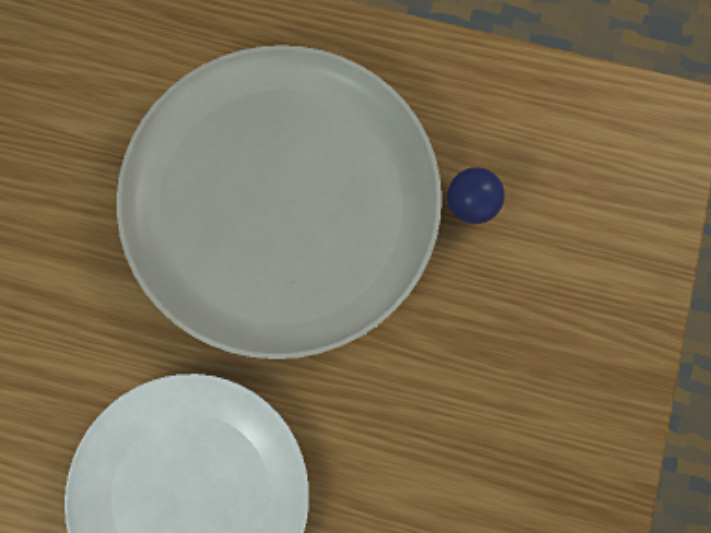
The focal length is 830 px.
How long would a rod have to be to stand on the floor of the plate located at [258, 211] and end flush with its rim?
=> 2.0 cm
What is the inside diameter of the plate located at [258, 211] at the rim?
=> 22.0 cm
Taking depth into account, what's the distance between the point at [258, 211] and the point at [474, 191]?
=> 15.4 cm
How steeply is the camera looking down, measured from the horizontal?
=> 78°
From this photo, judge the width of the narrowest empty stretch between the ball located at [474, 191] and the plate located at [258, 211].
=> 0.5 cm
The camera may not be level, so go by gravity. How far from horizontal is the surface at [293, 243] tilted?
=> 0°
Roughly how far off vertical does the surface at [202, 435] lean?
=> 90°
